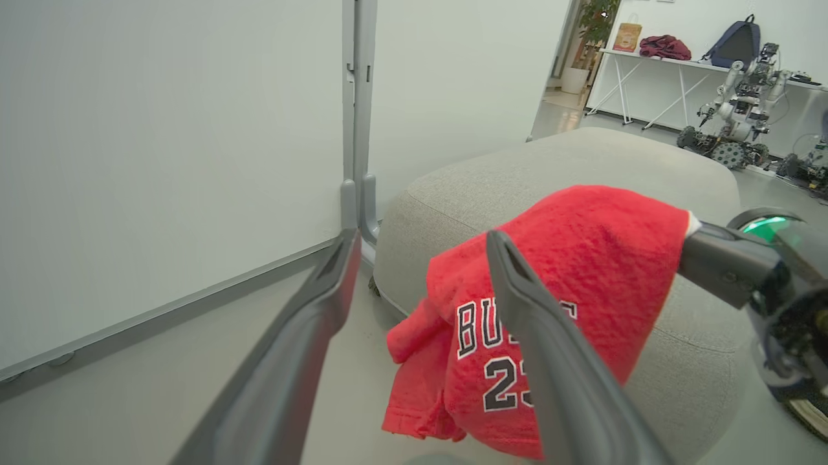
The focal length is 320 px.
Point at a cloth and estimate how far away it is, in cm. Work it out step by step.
Pixel: (660, 46)
Edges: (640, 44), (687, 48)
Size in pixels = √((687 - 640)² + (48 - 44)²) = 47 px
Physical size ≈ 42.8 cm
Depth = focal length · physical size / size in pixels = 320 · 42.8 / 47 = 291.4 cm
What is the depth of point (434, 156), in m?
1.009
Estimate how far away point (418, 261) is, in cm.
52.6
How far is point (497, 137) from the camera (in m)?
1.242
